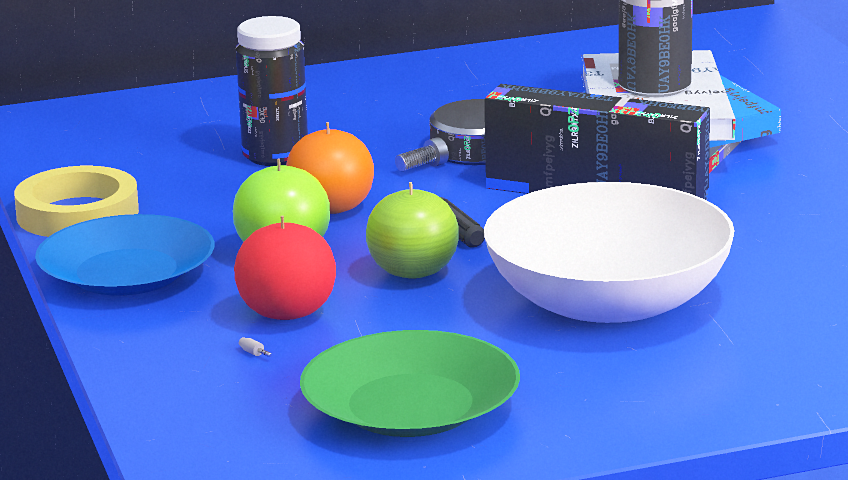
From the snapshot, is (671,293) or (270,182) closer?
(671,293)

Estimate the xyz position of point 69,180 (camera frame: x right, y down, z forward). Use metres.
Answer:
(-0.313, -0.053, 2.295)

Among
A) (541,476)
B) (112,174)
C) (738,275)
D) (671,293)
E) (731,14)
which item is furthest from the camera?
(731,14)

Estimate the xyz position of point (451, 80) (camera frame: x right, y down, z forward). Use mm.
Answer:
(27, -157, 2552)

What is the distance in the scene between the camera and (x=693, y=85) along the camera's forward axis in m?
2.357

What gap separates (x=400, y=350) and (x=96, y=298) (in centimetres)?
28.5

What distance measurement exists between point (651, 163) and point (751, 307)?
0.707 feet

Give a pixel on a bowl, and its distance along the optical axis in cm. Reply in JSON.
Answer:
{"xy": [609, 248], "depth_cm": 213.2}

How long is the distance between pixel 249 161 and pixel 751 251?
48.8 cm

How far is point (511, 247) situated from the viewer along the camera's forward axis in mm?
2097

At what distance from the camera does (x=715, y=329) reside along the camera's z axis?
6.628 feet

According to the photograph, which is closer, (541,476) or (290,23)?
(541,476)

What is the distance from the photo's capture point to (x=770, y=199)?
2.255 m

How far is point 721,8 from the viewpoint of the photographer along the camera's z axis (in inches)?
109.35

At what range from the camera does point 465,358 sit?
195.4cm

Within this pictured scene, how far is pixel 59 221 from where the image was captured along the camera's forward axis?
2.214 metres

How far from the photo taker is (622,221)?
7.017 feet

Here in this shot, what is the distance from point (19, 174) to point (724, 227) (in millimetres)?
674
